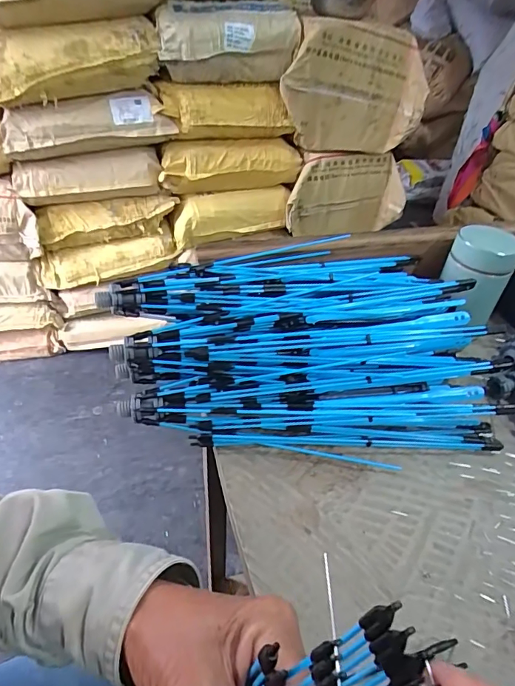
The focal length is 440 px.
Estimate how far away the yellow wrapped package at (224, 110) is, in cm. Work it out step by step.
Opposite edges: (161, 111), (288, 113)
Physical size ≈ 37.1 cm
Apparent size = √((288 - 161)² + (113 - 111)²) = 127 px
Depth = focal length × physical size / apparent size = 440 × 37.1 / 127 = 128.5 cm
